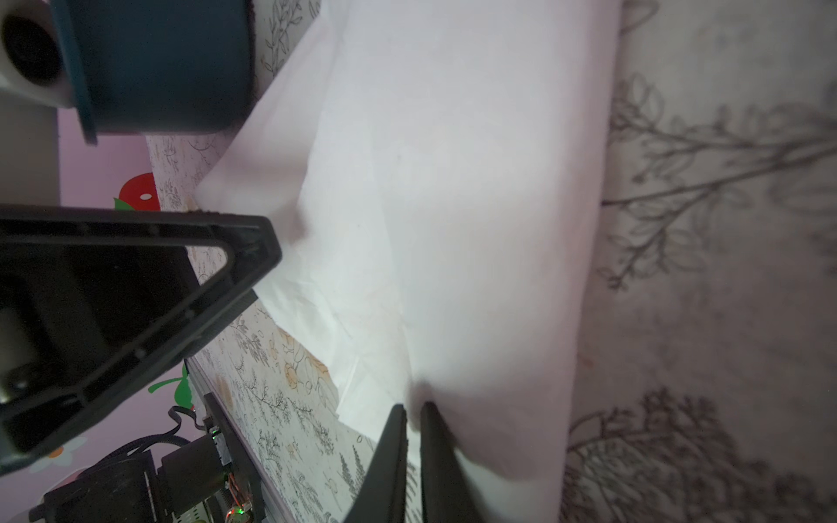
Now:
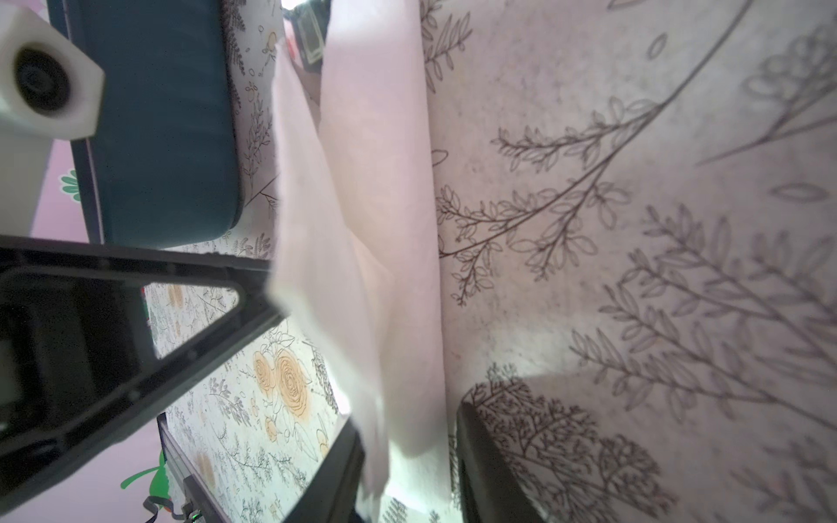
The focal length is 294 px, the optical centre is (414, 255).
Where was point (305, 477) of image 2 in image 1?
[327, 434]
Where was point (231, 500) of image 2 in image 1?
[248, 426]
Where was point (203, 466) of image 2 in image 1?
[222, 388]
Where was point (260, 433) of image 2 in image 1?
[279, 376]
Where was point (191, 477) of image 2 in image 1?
[211, 395]
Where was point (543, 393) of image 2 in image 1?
[772, 461]
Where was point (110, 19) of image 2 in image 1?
out of view
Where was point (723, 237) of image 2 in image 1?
out of view
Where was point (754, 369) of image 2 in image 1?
out of view
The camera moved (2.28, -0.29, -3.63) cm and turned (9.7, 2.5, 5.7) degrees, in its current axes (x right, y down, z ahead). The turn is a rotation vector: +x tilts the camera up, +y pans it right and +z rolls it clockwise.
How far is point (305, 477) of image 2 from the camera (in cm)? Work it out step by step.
Same point in image 1: (327, 434)
Lens distortion: small, but non-square pixels can throw off triangulation
Depth: about 18.5 cm
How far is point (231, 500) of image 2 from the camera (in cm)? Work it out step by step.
Same point in image 1: (248, 426)
Lens distortion: small, but non-square pixels can throw off triangulation
Depth: about 30.1 cm
